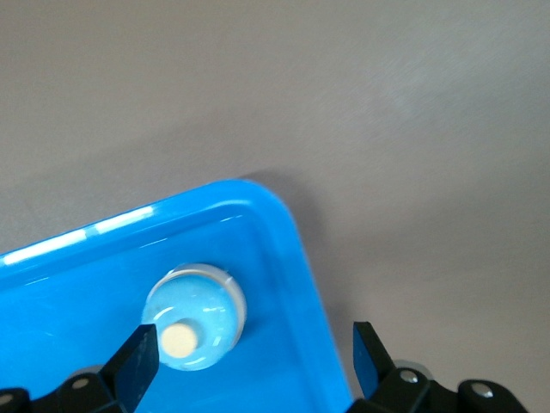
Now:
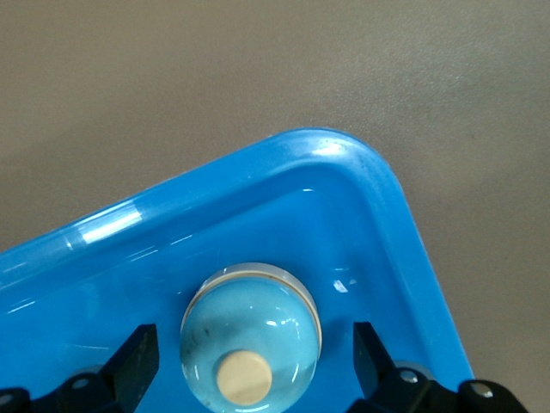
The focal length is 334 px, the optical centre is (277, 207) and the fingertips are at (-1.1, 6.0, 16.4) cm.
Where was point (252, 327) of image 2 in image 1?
[189, 308]
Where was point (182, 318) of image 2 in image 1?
[148, 298]
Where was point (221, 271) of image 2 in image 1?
[180, 266]
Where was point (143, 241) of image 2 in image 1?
[127, 242]
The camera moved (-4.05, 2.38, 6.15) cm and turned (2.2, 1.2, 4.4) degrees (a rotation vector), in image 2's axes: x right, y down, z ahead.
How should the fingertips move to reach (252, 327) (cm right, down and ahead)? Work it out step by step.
Match in image 1: (189, 308)
Lens distortion: small
With the camera's turn undone = (189, 308) rotated by (-2.2, -1.2, -4.4) degrees = (189, 330)
Disparity in x = 189 − 252 = -63 px
Pixels from centre = 189 − 277 = -88 px
Depth = (focal length × move right − pixels from centre × move ahead) / disparity = (334 × (-4.05) − (-88) × 6.15) / (-63) = (-1352.7 − (-541.2)) / (-63) = -811.5 / (-63) = 12.9 cm
Right of the camera = (x − centre x) × depth / focal length = (252 − 277) × 12.9 / 334 = -1.0 cm
Down from the camera = (y − centre y) × depth / focal length = (327 − 207) × 12.9 / 334 = 4.6 cm
Offset = (right, down, depth) − fingertips = (-1.0, 4.6, 12.9) − (-1.1, 6.0, 16.4) = (0.1, -1.4, -3.5) cm
If I closed now, would that point be between the fingertips? maybe
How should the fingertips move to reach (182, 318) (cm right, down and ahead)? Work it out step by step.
Match in image 1: (148, 298)
Lens distortion: small
With the camera's turn undone = (148, 298) rotated by (-2.2, -1.2, -4.4) degrees = (146, 323)
Disparity in x = 146 − 182 = -36 px
Pixels from centre = 146 − 277 = -131 px
Depth = (focal length × move right − pixels from centre × move ahead) / disparity = (334 × (-4.05) − (-131) × 6.15) / (-36) = (-1352.7 − (-805.65)) / (-36) = -547.05 / (-36) = 15.2 cm
Right of the camera = (x − centre x) × depth / focal length = (182 − 277) × 15.2 / 334 = -4.3 cm
Down from the camera = (y − centre y) × depth / focal length = (318 − 207) × 15.2 / 334 = 5.1 cm
Offset = (right, down, depth) − fingertips = (-4.3, 5.1, 15.2) − (-1.1, 6.0, 16.4) = (-3.2, -0.9, -1.2) cm
If I closed now, would that point be between the fingertips? maybe
